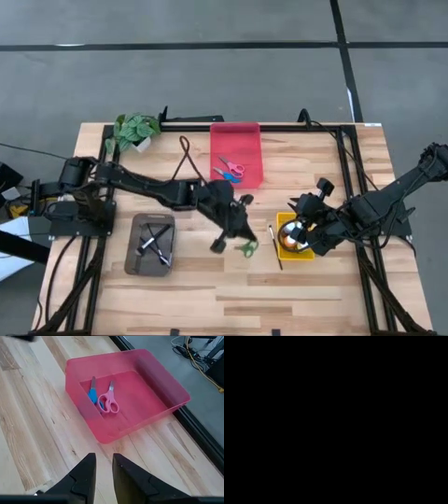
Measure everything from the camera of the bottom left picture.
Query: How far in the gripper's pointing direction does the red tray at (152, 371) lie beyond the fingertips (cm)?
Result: 40.6 cm
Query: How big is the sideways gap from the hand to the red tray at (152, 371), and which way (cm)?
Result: right by 16.5 cm
